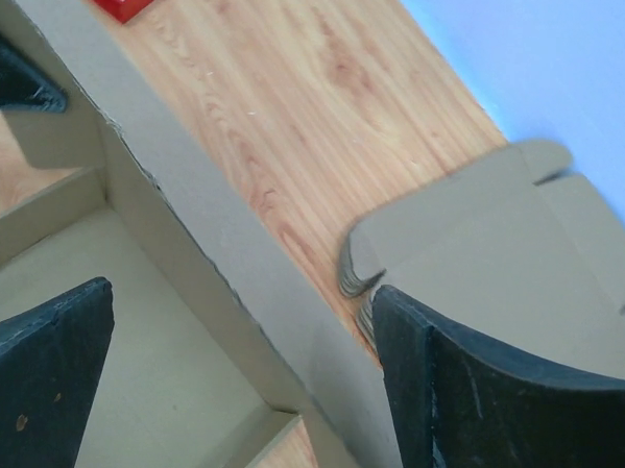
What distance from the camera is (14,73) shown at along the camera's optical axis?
0.232m

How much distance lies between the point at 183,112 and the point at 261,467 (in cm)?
35.6

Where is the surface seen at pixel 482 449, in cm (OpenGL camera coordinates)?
(2.8, -3.6, -7.7)

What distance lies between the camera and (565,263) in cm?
57.1

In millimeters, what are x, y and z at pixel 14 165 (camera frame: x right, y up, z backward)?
(-276, 64, -382)

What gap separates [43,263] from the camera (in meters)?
0.369

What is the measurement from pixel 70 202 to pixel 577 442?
39.3cm

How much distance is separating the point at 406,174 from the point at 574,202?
220 mm

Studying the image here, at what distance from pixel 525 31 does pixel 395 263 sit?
32.4 cm

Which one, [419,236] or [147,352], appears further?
[419,236]

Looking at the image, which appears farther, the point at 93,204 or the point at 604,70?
the point at 604,70

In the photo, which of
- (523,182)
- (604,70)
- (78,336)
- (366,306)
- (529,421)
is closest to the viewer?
(529,421)

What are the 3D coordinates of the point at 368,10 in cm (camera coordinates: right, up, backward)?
(7.3, 29.7, -60.4)

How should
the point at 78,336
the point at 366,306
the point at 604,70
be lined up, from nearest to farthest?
1. the point at 78,336
2. the point at 366,306
3. the point at 604,70

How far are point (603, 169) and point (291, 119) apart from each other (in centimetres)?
38.1

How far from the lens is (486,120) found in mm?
623

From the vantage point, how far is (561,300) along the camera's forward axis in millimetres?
553

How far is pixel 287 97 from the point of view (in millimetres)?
516

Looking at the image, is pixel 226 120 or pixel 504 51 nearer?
pixel 226 120

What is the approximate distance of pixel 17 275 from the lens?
1.176ft

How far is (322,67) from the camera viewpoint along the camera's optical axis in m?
0.548

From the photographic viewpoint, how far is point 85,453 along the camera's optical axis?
1.122ft

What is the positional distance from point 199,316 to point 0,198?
20.9cm
